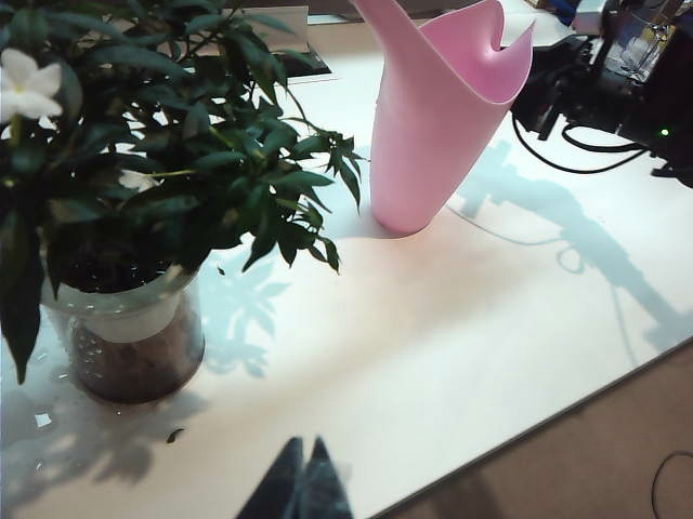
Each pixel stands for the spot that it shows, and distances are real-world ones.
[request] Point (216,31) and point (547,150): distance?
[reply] Estimated: 63.8 centimetres.
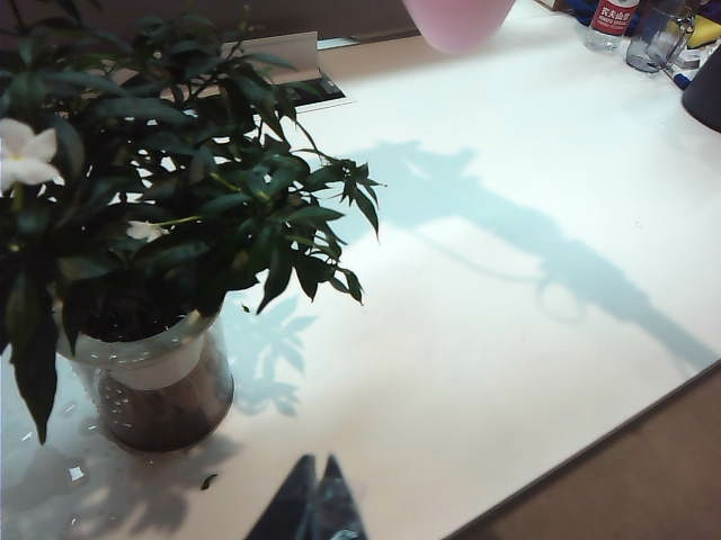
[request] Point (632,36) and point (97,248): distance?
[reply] Estimated: 115.4 centimetres.
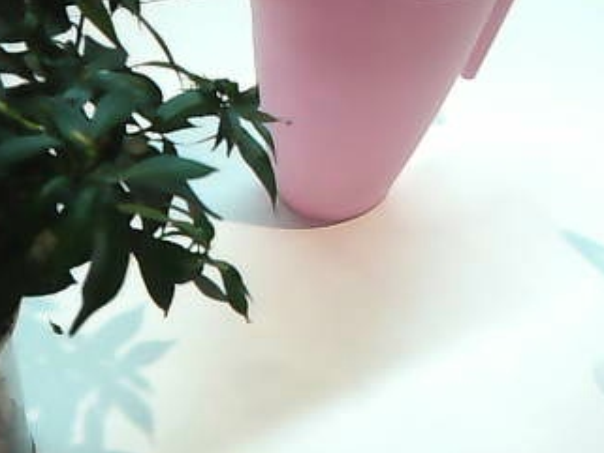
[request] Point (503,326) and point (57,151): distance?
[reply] Estimated: 40.9 centimetres.
